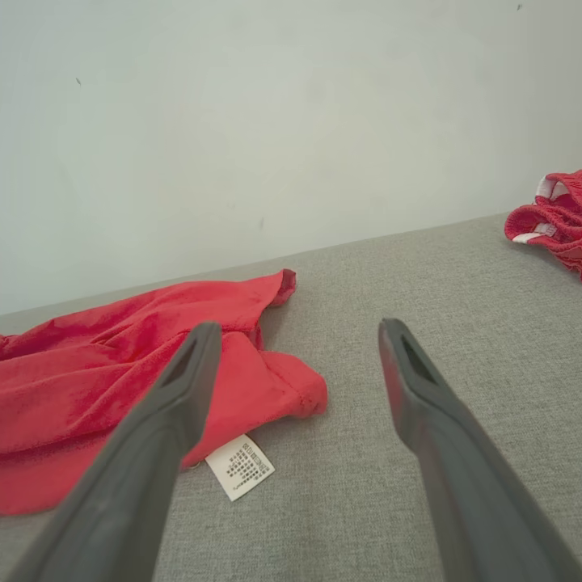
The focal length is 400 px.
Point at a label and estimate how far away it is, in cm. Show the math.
Pixel: (240, 466)
Endpoints: (217, 480), (262, 451)
Span in the image = √((262 − 217)² + (480 − 451)²) = 54 px
Actual span ≈ 2.7 cm
Depth = focal length × actual span ÷ span in the image = 400 × 2.7 ÷ 54 = 20.0 cm
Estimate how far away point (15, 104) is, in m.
0.546
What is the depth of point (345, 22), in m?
0.489
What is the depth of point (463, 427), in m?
0.076
